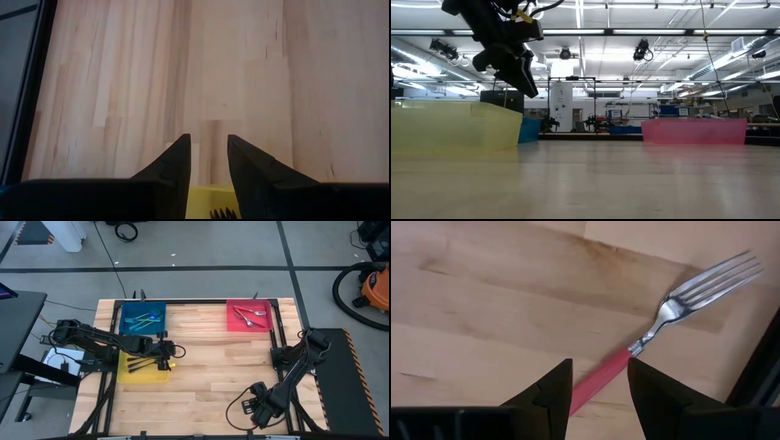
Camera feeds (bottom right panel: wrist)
How far must the jaws travel forward to reach the level of the red-handled fork located at (667,312)?
Approximately 5.0 cm.
Whether the red-handled fork located at (667,312) is to the gripper's right. Write 1 for yes and 0 for no.
1
Q: Based on the wrist camera image, which vertical direction must the end effector shift to point directly at the red-handled fork located at (667,312)?
Up.
